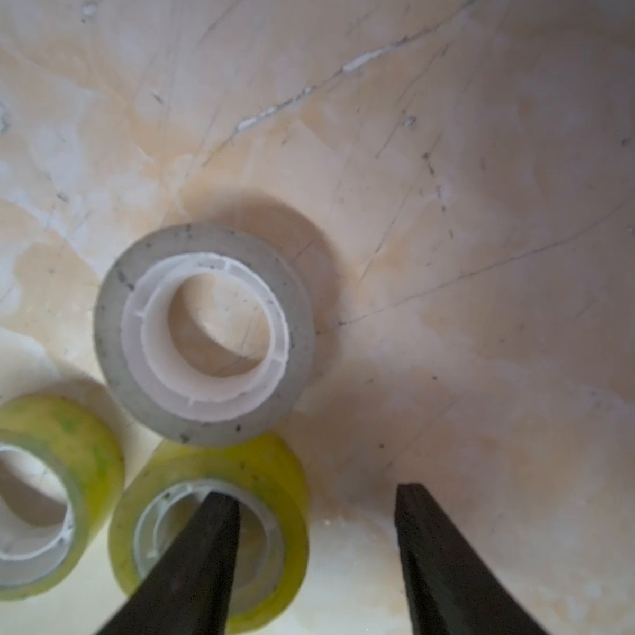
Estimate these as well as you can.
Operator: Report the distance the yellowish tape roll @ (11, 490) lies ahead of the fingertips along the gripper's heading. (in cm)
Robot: ~0.7 cm
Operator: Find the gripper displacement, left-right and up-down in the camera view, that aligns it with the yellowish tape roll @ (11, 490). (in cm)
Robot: left: 8.6 cm and up: 0.0 cm
